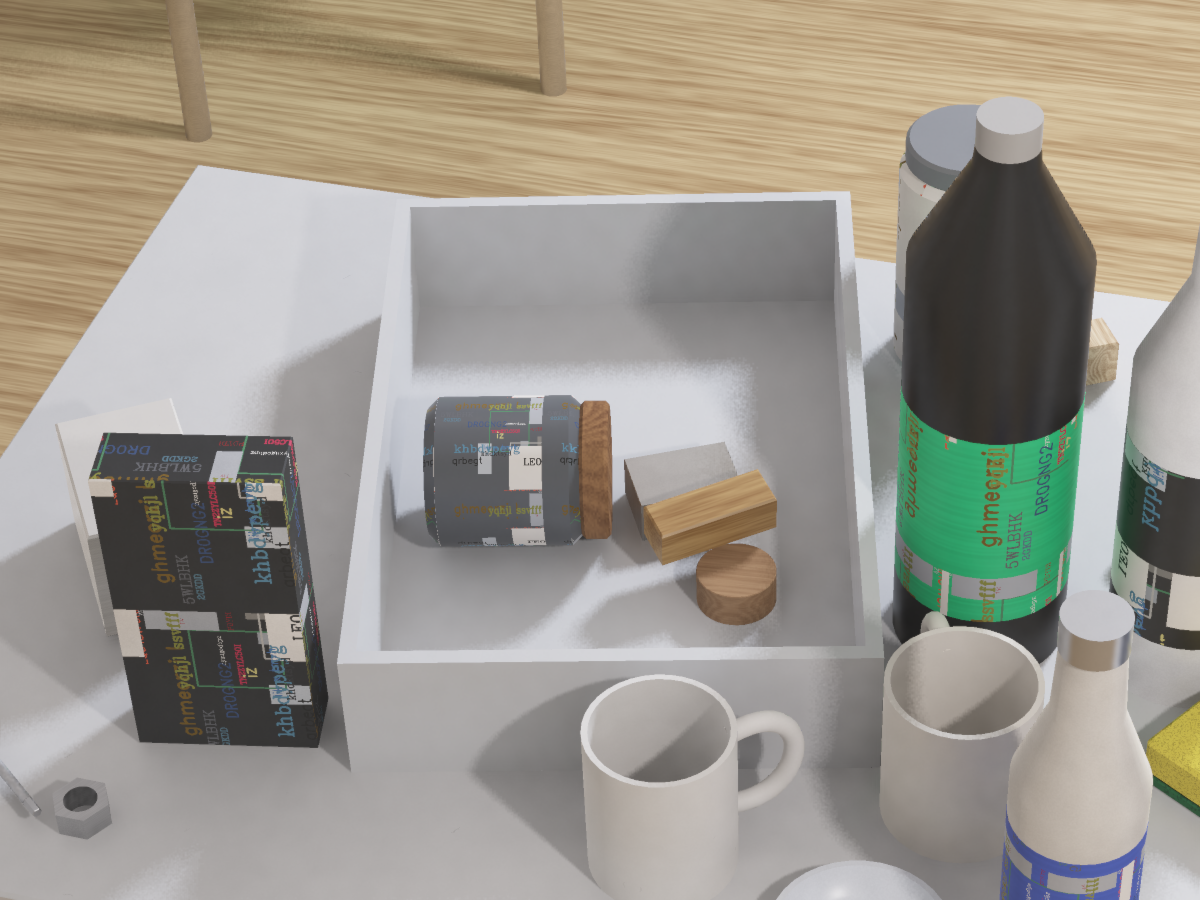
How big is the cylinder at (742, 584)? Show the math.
Real span ≈ 4.1 cm
Edges: (696, 584), (776, 584)
Span in the image = 776 - 696 = 80 px
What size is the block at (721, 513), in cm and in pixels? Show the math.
Real span ≈ 6.9 cm
Edges: (647, 538), (773, 496)
Span in the image = √((773 - 647)² + (538 - 496)²) = 133 px
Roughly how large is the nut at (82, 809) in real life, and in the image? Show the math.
Real span ≈ 3.2 cm
Edges: (77, 778), (87, 839)
Span in the image = √((87 - 77)² + (839 - 778)²) = 62 px
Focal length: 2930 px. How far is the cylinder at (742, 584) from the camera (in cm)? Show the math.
Distance from the camera = focal length · real span / span in the image = 2930 · 4.1 / 80 = 150.2 cm
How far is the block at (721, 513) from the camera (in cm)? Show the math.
Distance from the camera = focal length · real span / span in the image = 2930 · 6.9 / 133 = 152.0 cm
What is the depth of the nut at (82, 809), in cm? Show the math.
Distance from the camera = focal length · real span / span in the image = 2930 · 3.2 / 62 = 151.2 cm
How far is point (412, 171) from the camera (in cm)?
303.3
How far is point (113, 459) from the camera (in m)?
1.36
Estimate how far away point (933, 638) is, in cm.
138.7
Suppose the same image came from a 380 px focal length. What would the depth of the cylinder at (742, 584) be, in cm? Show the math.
Distance from the camera = focal length · real span / span in the image = 380 · 4.1 / 80 = 19.5 cm
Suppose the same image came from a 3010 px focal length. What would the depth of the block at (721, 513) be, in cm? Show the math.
Distance from the camera = focal length · real span / span in the image = 3010 · 6.9 / 133 = 156.2 cm
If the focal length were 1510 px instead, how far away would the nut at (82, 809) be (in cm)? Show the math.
Distance from the camera = focal length · real span / span in the image = 1510 · 3.2 / 62 = 77.9 cm
